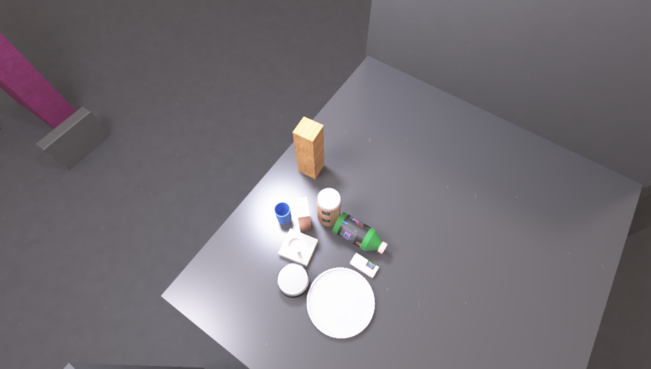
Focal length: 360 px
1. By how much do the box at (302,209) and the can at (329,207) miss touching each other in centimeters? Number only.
2
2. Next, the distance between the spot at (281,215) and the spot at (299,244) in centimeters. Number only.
10
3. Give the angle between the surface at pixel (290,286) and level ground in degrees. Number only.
0
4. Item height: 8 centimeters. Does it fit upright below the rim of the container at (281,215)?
No.
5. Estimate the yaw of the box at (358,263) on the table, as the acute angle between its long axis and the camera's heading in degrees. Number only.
56
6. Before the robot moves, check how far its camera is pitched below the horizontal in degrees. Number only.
62
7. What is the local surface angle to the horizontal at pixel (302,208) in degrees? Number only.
0
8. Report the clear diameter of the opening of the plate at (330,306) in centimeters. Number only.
17
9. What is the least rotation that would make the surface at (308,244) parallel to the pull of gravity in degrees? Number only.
90
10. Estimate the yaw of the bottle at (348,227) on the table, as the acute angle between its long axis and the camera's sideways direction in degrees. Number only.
32
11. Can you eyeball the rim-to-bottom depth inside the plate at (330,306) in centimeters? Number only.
1
